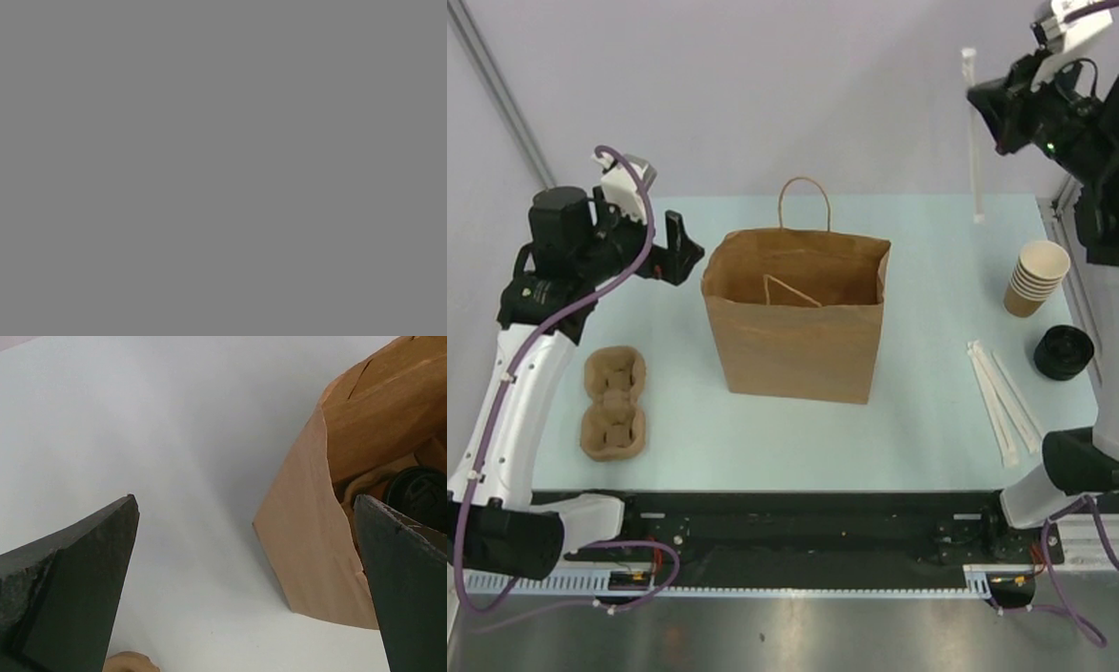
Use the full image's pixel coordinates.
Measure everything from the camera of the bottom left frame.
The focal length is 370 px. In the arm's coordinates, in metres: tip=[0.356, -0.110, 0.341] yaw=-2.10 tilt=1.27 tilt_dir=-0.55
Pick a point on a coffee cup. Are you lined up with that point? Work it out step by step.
Coffee cup: at (426, 499)
Spot straight below the gripper: (231, 577)
Gap right in the image ≈ 0.199 m
Gap up in the image ≈ 0.066 m
Image right, in the arm's axes = (cos(yaw), sin(yaw)) = (cos(-2.10), sin(-2.10)) = (-0.505, -0.863)
Image up, in the arm's axes = (-sin(yaw), cos(yaw)) = (0.863, -0.505)
Move = gap right * image right + gap up * image up = 0.199 * (-0.505, -0.863) + 0.066 * (0.863, -0.505) = (-0.044, -0.205) m
New position = tip + move = (0.356, -0.110) + (-0.044, -0.205) = (0.312, -0.315) m
Length of the move = sqrt((-0.044)^2 + (-0.205)^2) = 0.210 m
Lined up (within 0.02 m)? 0.210 >= 0.02, so no
